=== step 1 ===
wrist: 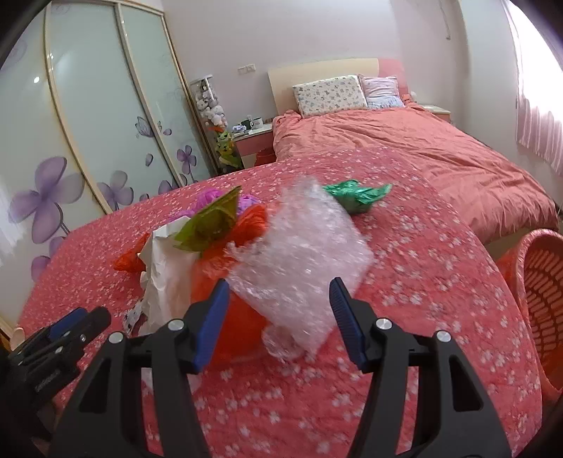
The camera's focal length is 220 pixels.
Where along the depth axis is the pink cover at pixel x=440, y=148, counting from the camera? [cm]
94 centimetres.

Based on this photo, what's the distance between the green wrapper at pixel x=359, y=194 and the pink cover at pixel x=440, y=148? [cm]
116 centimetres.

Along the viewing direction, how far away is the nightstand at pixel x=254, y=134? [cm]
196 centimetres.

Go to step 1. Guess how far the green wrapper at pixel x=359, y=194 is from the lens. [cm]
26 centimetres.

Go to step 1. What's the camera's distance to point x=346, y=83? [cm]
174 centimetres.

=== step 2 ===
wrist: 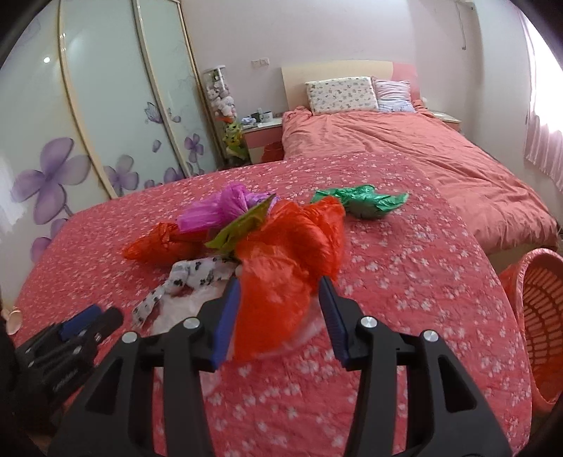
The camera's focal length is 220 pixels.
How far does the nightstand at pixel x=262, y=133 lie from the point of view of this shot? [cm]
198 centimetres.

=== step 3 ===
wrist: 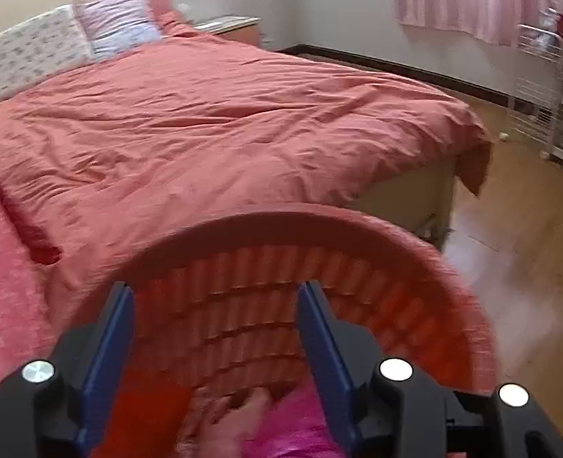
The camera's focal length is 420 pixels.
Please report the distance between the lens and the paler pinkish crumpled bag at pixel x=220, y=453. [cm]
35 centimetres.

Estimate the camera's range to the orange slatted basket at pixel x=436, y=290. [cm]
26 centimetres.

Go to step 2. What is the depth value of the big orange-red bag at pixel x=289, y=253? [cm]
18 centimetres.

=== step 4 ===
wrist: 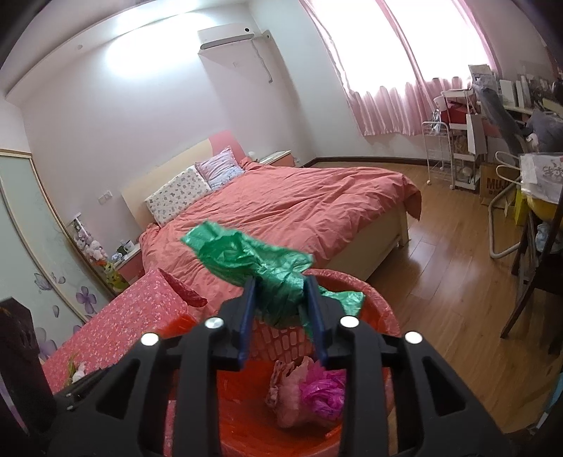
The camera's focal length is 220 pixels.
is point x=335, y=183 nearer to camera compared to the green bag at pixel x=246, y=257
No.

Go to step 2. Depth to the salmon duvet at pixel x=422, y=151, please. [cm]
102 centimetres.

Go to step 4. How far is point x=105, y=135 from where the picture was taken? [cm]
172 centimetres.

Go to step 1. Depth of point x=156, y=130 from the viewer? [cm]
142 centimetres.

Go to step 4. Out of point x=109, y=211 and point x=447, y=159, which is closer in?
Point x=447, y=159.

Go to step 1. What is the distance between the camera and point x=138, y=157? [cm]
125 centimetres.

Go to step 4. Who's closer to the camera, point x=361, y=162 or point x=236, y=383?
Point x=236, y=383.

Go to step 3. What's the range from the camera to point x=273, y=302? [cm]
38 centimetres.

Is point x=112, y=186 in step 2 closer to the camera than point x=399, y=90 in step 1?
Yes.

